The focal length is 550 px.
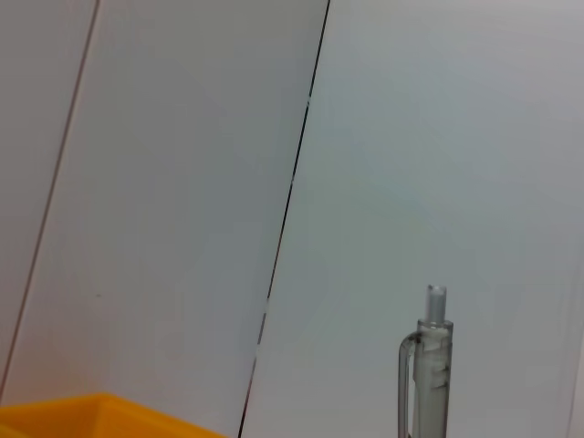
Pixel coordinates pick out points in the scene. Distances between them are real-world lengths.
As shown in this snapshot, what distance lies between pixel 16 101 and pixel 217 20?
0.839 ft

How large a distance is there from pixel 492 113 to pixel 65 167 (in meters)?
0.52

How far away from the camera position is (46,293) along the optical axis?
1.465 feet

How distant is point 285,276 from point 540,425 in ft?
1.19

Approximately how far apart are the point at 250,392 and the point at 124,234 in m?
0.36

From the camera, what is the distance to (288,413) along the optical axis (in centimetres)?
75.7

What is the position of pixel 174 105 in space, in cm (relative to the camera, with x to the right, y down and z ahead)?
(-10.8, -11.4, 54.5)

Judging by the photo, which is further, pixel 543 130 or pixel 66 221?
pixel 543 130

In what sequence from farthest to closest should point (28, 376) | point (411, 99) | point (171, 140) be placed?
1. point (411, 99)
2. point (171, 140)
3. point (28, 376)

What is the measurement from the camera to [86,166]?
46.1cm

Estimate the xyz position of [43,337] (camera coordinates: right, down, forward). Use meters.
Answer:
(-0.194, 0.093, 0.450)

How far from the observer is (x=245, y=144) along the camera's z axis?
2.197 ft

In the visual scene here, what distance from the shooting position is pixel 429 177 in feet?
2.40

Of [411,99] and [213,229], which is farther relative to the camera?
[411,99]

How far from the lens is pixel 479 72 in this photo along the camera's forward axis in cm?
72.3

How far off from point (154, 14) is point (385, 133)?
0.36 m

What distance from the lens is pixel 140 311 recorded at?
1.803 feet

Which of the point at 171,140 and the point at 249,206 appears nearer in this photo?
the point at 171,140

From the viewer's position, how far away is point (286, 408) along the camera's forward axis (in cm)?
75.8

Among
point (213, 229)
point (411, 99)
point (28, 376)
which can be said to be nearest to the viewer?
point (28, 376)

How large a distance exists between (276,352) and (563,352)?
35.7 cm

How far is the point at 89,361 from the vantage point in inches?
19.68

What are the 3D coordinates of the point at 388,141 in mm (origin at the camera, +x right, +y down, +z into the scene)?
(139, -108, 753)
